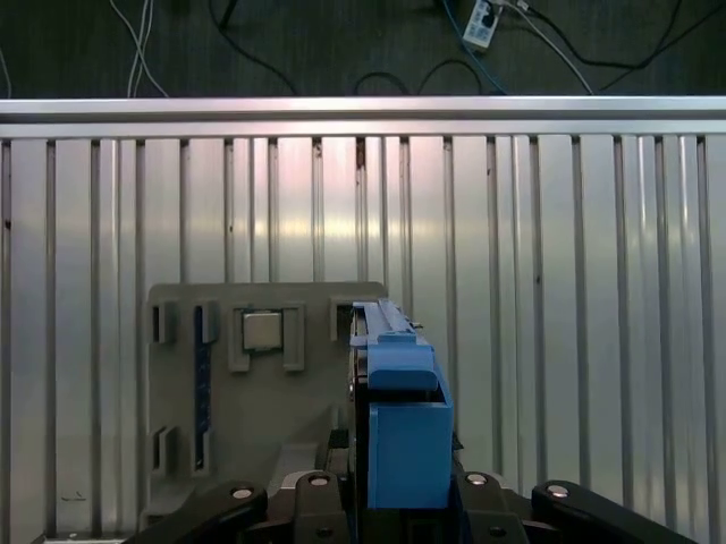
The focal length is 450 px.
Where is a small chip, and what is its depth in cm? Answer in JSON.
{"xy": [264, 331], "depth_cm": 38.7}
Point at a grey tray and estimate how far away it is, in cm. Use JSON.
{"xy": [267, 430], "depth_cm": 39.3}
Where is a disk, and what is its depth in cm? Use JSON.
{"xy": [401, 419], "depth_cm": 11.0}
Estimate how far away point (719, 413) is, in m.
0.412
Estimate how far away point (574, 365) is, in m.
0.410
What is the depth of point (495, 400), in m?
0.409
